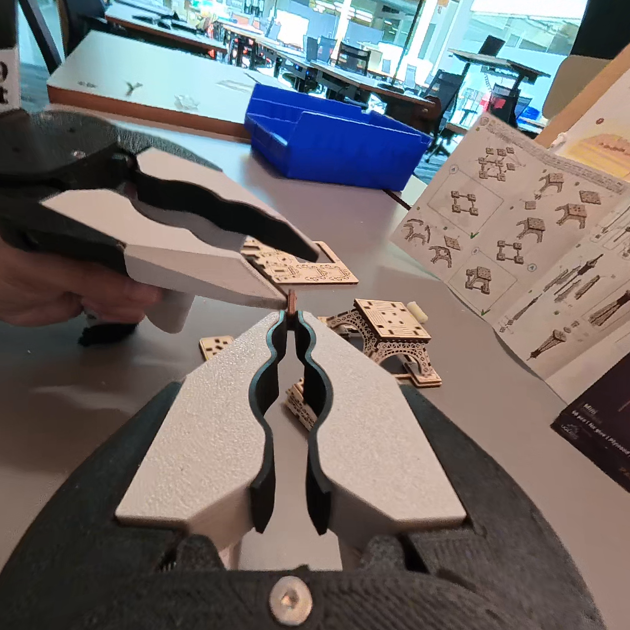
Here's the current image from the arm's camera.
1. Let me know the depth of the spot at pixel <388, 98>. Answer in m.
~3.362 metres
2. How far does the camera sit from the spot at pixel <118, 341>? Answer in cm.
~23.8 centimetres
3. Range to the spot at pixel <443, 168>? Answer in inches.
~18.0 inches
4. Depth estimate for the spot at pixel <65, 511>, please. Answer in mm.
~58 millimetres
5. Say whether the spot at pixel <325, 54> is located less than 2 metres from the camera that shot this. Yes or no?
no
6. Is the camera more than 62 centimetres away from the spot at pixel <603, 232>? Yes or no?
no
